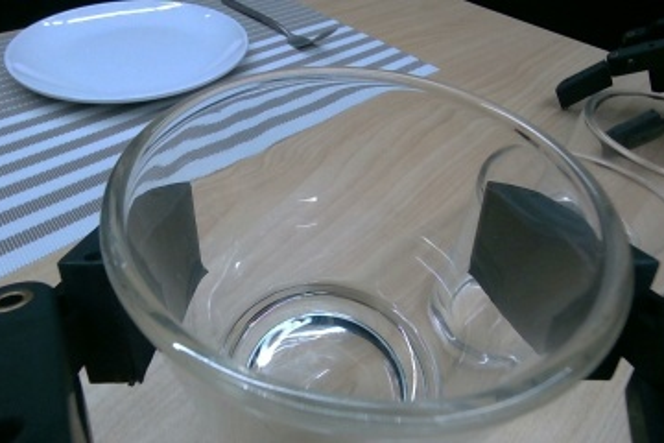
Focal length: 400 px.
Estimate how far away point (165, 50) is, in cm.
37.2
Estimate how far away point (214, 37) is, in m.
0.38
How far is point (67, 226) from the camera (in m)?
0.23
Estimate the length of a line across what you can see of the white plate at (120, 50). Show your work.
Real size ≈ 19.7 cm
Opposite edges: (4, 60), (247, 43)
Size in the image = √((247 - 4)² + (60 - 43)²) = 244 px
